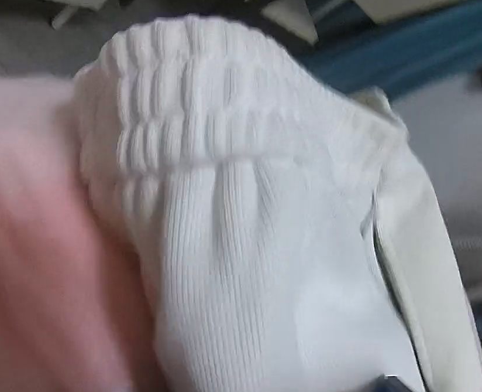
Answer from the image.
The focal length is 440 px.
Along the camera's viewing axis, the point at (x=439, y=162) is 5.1 ft out.
Along the camera's viewing axis, the point at (x=438, y=88) is 5.1 ft out.
Along the camera's viewing axis, the point at (x=386, y=3) is 3.5 ft out.
Along the camera's viewing axis, the point at (x=458, y=127) is 5.0 ft out.
Along the camera's viewing axis, the point at (x=90, y=46) is 3.8 ft out.
Along the camera's viewing axis, the point at (x=386, y=34) is 5.0 ft out.
Measured from the camera, the point at (x=276, y=13) is 3.7 ft away.
